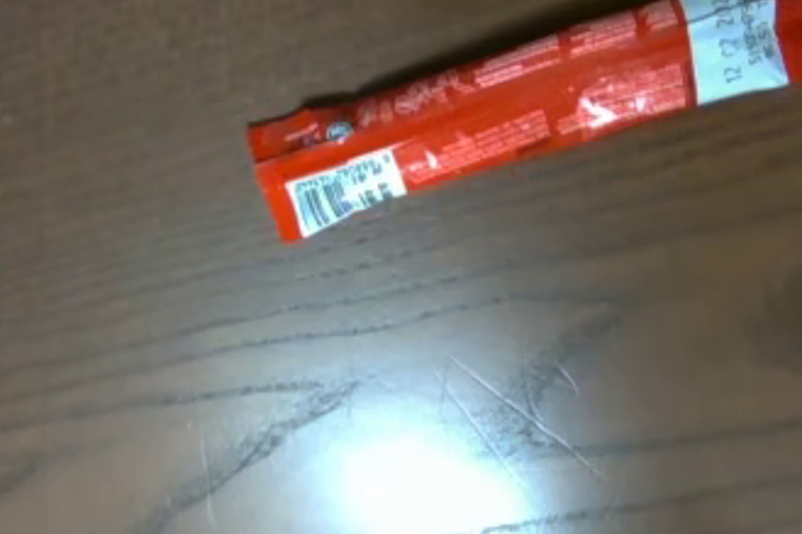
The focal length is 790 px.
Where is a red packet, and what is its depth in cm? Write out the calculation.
Position in the image: (710, 45)
Edges: (517, 49), (550, 149)
Apparent span = √((550 - 517)² + (149 - 49)²) = 105 px
True span ≈ 2.7 cm
Depth = focal length · true span / apparent span = 790 · 2.7 / 105 = 20.3 cm
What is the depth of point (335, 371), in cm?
25.1
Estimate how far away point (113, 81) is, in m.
0.219
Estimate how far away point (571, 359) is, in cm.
25.0
